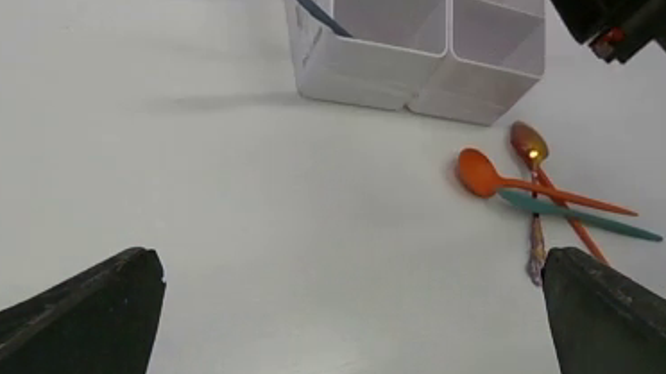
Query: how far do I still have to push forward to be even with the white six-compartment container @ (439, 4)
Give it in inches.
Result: 13.9 inches
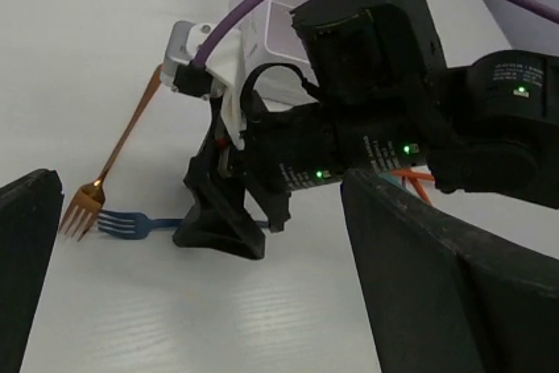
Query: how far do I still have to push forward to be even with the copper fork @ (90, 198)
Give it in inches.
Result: 5.2 inches
